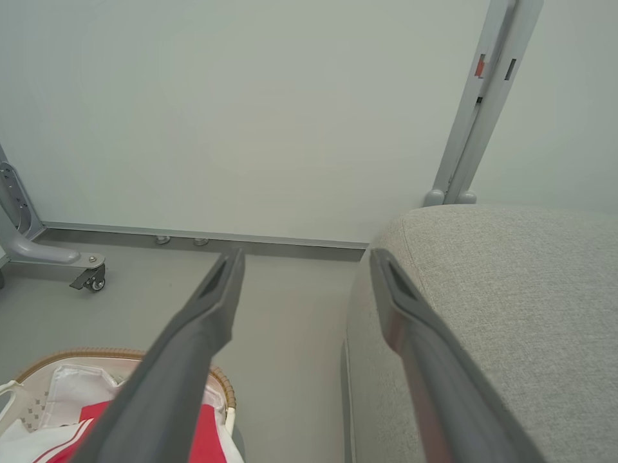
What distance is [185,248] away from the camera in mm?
840

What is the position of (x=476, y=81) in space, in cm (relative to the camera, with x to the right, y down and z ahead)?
(30.5, -27.3, 58.0)

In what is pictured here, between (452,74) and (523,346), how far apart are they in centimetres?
50.4

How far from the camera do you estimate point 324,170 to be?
680 millimetres

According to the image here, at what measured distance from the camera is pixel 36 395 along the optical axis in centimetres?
39.4

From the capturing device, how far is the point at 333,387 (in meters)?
0.561

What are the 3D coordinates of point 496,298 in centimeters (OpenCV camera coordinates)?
(16.5, 5.9, 28.4)

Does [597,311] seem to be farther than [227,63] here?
No

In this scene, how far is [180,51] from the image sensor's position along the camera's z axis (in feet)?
1.797

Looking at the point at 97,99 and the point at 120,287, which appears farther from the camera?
the point at 120,287

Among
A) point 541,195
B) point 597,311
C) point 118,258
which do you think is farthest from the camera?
point 118,258

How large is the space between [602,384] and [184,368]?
27.7 centimetres

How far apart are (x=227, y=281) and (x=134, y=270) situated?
787 millimetres

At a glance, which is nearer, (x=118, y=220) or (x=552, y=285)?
(x=552, y=285)

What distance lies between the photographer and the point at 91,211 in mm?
745

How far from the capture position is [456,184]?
2.277 ft

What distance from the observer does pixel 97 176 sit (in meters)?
0.691

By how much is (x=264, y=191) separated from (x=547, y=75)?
57.8 centimetres

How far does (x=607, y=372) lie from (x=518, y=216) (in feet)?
0.700

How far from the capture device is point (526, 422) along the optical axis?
0.668ft

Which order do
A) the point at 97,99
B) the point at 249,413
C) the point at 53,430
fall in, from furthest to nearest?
the point at 97,99 > the point at 249,413 > the point at 53,430

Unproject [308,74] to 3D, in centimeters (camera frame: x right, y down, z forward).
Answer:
(-0.1, -28.5, 57.3)

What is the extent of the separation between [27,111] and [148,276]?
0.429 metres
